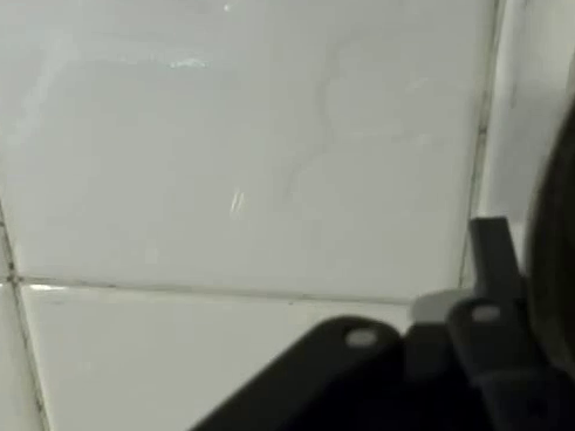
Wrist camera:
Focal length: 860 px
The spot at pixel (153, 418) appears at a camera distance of 25.7cm.
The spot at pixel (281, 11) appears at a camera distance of 17.9cm.
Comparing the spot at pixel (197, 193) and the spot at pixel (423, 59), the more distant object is the spot at pixel (197, 193).
